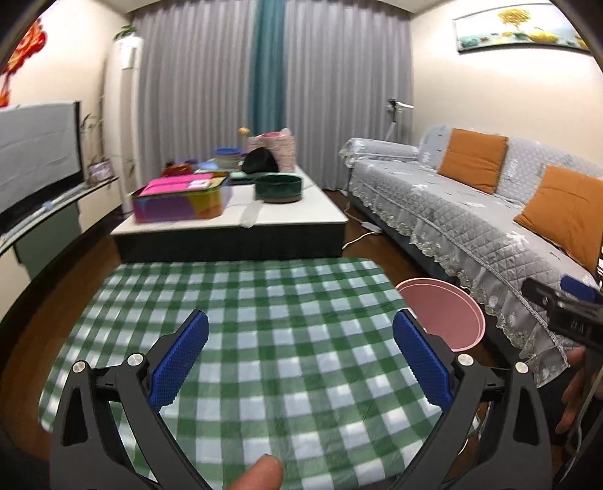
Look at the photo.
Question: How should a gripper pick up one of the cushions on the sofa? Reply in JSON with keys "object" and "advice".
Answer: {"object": "sofa cushion", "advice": "Pinch a corner or edge firmly, since it is soft and will squash, then lift it slowly clear of the sofa cover."}

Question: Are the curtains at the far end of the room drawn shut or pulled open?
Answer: Drawn shut

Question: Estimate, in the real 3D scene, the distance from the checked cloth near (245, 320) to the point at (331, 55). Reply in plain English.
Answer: My estimate is 249.4 centimeters.

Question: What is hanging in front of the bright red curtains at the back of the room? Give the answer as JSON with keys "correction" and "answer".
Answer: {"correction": "The curtains are not red; they are grey with a teal panel.", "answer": "Nothing is clearly hanging in front of them."}

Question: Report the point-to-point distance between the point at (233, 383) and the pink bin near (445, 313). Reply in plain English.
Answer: Roughly 55.4 centimeters in a straight line.

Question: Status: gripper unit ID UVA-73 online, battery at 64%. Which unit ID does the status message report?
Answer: UVA-73

